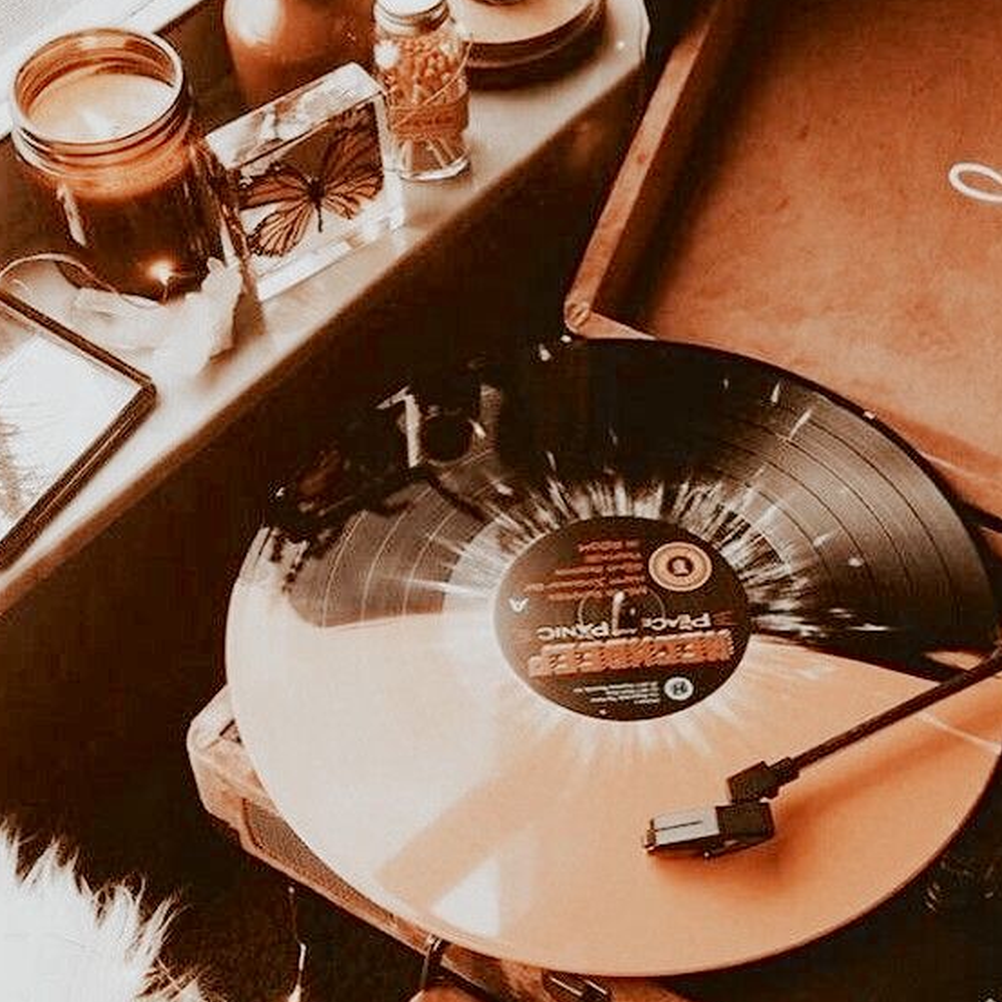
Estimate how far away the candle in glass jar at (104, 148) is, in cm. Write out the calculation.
Endpoints: (84, 30), (150, 300)
True size ≈ 17.2 cm
Size in the image = √((150 - 84)² + (300 - 30)²) = 278 px
Focal length ≈ 1590 px
Distance from the camera = focal length · true size / size in the image = 1590 · 17.2 / 278 = 98.4 cm
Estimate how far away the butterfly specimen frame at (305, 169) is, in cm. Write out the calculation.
Endpoints: (227, 213), (390, 136)
True size ≈ 11.7 cm
Size in the image = √((390 - 227)² + (213 - 136)²) = 180 px
Distance from the camera = focal length · true size / size in the image = 1590 · 11.7 / 180 = 103.3 cm
